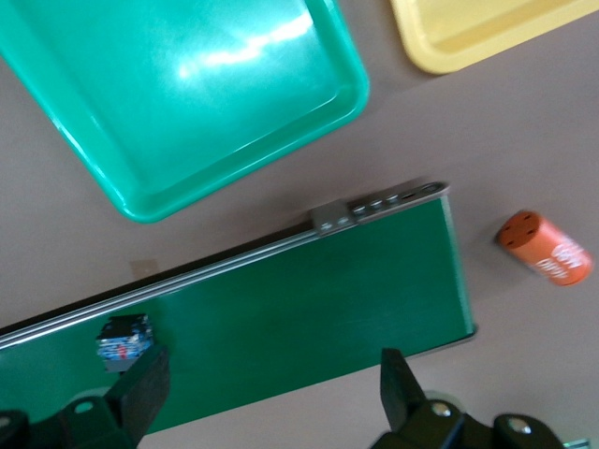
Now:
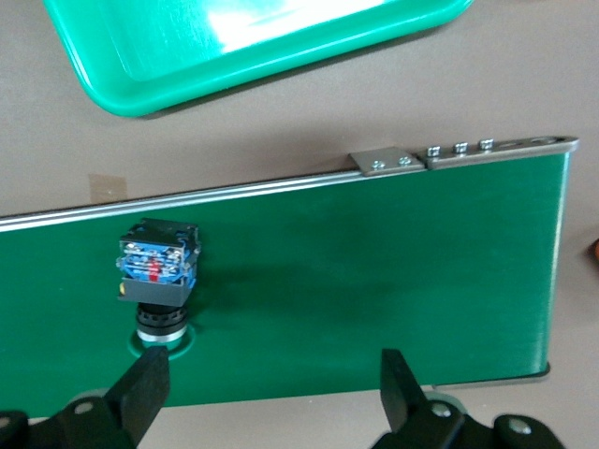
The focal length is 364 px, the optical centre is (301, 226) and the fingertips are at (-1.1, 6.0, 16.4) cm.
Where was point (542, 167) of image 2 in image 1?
[430, 209]
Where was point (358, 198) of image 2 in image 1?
[317, 252]
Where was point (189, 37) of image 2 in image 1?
[183, 158]
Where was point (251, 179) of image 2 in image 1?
[244, 241]
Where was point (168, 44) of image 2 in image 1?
[170, 166]
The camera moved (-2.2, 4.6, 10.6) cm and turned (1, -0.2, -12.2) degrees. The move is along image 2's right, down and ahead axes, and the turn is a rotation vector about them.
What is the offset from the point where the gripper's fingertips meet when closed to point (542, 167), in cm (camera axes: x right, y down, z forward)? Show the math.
In image 1: (430, 209)
Lens distortion: small
Corrected for the turn = (430, 209) rotated by (-1, 0.2, 12.2) degrees = (431, 243)
Disparity in x = 431 - 542 = -111 px
Pixels from centre = 431 - 301 = 130 px
Depth = (focal length · move right - pixels from centre · move ahead) / disparity = (364 · (-2.2) - 130 · 10.6) / (-111) = (-800.8 - 1378) / (-111) = -2178.8 / (-111) = 19.6 cm
Right of the camera = (x - centre x) · depth / focal length = (542 - 301) · 19.6 / 364 = 13.0 cm
Down from the camera = (y - centre y) · depth / focal length = (167 - 226) · 19.6 / 364 = -3.2 cm
Offset = (right, down, depth) - fingertips = (13.0, -3.2, 19.6) - (-1.1, 6.0, 16.4) = (14.1, -9.2, 3.2) cm
Between the fingers? no
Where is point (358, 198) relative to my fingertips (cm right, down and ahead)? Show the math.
In image 1: (317, 252)
Lens distortion: small
Corrected for the turn = (317, 252) rotated by (-1, 0.2, 12.2) degrees = (312, 261)
Disparity in y = 261 - 198 = 63 px
Pixels from centre = 261 - 226 = 35 px
Depth = (focal length · move down - pixels from centre · move ahead) / disparity = (364 · 4.6 - 35 · 10.6) / 63 = (1674.4 - 371) / 63 = 1303.4 / 63 = 20.7 cm
Right of the camera = (x - centre x) · depth / focal length = (358 - 301) · 20.7 / 364 = 3.2 cm
Down from the camera = (y - centre y) · depth / focal length = (198 - 226) · 20.7 / 364 = -1.6 cm
Offset = (right, down, depth) - fingertips = (3.2, -1.6, 20.7) - (-1.1, 6.0, 16.4) = (4.3, -7.6, 4.3) cm
Between the fingers? no
